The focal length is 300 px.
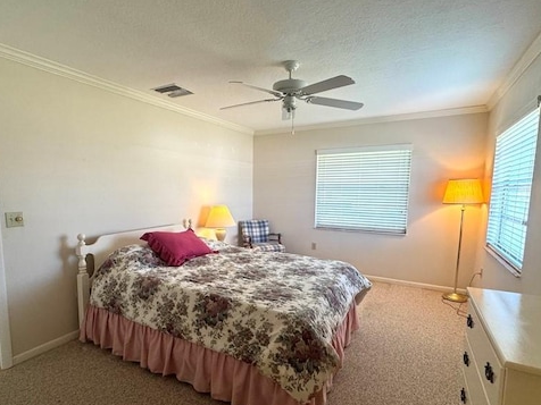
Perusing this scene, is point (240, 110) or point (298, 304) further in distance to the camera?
point (240, 110)

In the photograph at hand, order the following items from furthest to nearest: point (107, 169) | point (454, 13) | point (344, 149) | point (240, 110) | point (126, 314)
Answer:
point (344, 149), point (240, 110), point (107, 169), point (126, 314), point (454, 13)

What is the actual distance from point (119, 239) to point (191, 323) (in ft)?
4.86

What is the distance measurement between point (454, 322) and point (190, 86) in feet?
12.1

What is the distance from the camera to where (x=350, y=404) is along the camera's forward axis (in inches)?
79.4

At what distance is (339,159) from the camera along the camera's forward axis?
16.2 feet

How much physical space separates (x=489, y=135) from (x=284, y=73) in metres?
2.70

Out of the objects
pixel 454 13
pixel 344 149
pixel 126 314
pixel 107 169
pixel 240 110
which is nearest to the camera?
pixel 454 13

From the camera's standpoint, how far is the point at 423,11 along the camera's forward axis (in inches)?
77.5

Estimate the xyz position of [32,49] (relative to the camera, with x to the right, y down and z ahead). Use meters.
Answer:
(-1.84, -1.18, 2.25)

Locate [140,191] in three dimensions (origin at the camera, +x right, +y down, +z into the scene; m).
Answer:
(-1.52, -0.12, 3.39)

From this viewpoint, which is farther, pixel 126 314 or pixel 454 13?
pixel 126 314

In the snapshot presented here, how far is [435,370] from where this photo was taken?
2.45m

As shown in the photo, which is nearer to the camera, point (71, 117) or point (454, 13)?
point (454, 13)

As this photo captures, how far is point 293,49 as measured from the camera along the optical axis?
238 centimetres

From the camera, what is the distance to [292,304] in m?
1.99

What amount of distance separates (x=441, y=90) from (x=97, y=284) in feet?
12.9

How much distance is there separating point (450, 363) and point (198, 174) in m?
3.47

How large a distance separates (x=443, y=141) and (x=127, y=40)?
12.8 feet

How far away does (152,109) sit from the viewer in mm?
3526

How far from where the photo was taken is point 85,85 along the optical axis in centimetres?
280

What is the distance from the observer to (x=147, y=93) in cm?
332

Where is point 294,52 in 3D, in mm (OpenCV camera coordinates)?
(167, -1132, 2430)
